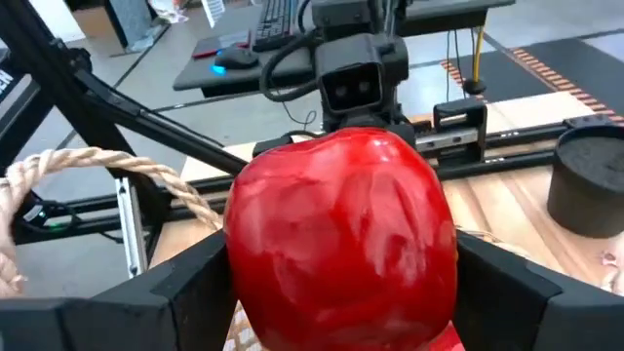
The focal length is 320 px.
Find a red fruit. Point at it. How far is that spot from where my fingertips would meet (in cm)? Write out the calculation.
Where the fingertips would meet: pixel (340, 232), depth ≈ 10.9 cm
Red fruit: pixel (341, 229), depth ≈ 7.3 cm
Ahead = object depth - fingertip depth = 7.3 - 10.9 = -3.6 cm
Right of the fingertips ≈ -0.3 cm
Down from the fingertips ≈ -0.7 cm
Distance = sqrt(ahead^2 + right^2 + down^2) = sqrt((-3.6)^2 + (-0.3)^2 + (-0.7)^2) = 3.7 cm
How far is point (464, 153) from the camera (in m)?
0.274
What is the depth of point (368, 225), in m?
0.074
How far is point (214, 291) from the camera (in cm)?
7.7
